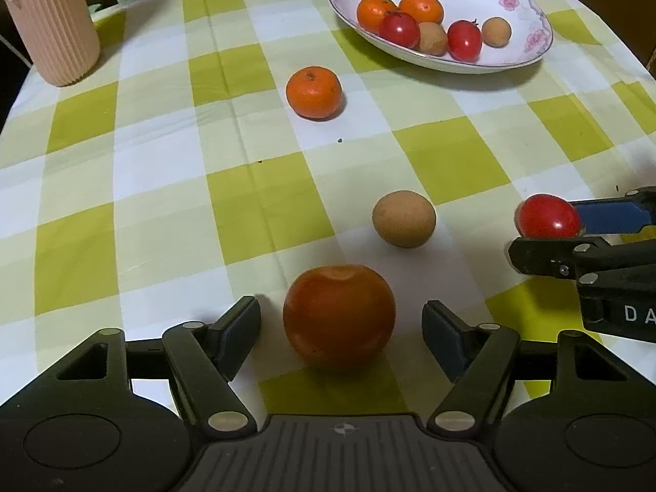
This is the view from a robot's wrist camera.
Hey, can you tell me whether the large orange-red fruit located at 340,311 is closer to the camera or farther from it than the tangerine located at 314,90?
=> Closer.
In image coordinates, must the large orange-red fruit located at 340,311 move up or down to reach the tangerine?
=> Up.
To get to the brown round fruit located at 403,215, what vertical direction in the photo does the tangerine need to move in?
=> Down.
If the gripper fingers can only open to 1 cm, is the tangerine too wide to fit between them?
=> Yes.
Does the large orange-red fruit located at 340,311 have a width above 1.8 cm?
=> Yes.
